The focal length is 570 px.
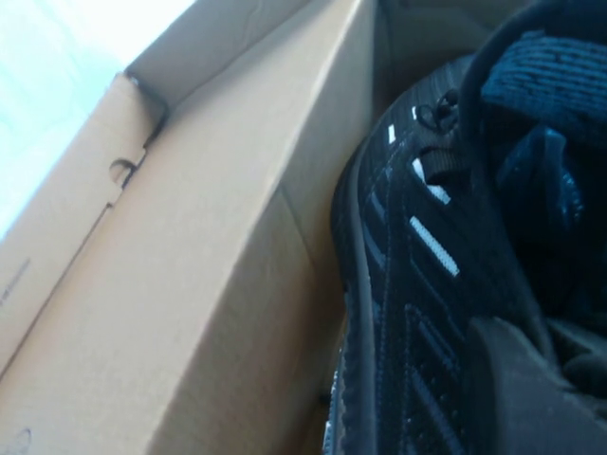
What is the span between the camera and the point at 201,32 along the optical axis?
0.332 meters

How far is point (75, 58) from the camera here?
0.356 meters

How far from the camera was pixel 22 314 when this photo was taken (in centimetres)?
32.2

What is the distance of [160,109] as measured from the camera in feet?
1.279

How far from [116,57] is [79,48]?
3.0 cm

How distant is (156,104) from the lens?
1.279ft

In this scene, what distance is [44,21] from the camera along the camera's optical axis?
329mm

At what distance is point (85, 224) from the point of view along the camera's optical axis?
352mm

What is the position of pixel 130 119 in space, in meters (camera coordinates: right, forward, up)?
(-0.111, 0.379, 0.079)

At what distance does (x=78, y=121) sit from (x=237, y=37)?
11.8cm

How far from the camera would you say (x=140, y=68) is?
37.3 cm

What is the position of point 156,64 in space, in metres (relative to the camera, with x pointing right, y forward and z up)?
(-0.090, 0.365, 0.111)

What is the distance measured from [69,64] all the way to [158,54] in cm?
5.4

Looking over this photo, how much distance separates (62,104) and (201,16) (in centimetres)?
10.3
